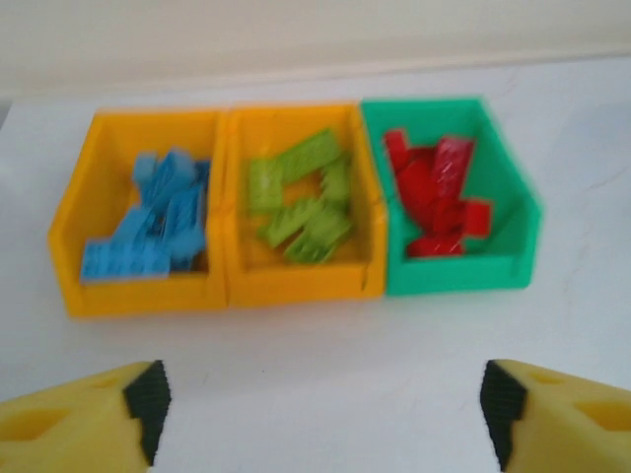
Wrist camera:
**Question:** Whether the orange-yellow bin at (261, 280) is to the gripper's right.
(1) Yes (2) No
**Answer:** (2) No

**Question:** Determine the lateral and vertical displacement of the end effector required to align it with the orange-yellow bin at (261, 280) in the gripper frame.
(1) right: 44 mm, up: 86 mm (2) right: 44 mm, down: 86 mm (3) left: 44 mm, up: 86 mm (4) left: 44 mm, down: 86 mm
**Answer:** (4) left: 44 mm, down: 86 mm

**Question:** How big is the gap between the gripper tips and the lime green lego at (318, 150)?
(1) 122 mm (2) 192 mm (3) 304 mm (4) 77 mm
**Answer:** (3) 304 mm

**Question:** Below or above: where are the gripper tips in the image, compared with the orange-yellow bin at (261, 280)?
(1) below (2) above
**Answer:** (1) below

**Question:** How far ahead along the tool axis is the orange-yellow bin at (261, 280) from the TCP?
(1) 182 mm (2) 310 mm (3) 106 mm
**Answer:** (1) 182 mm

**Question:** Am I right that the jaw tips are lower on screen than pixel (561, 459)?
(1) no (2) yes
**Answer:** (1) no

